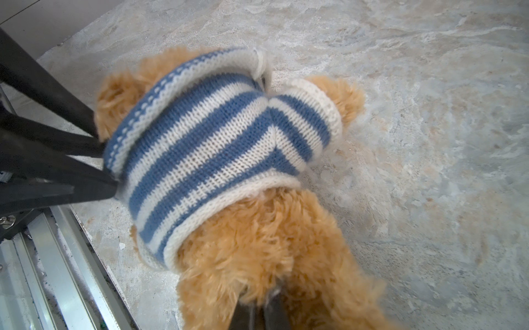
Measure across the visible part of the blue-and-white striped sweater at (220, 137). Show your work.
True size ≈ 11.7 cm
Opposite edges: (124, 203), (306, 80)
Apparent size = √((306 − 124)² + (203 − 80)²) = 220 px
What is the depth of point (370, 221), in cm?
18.1
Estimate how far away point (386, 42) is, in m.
0.268
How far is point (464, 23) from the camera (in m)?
0.261
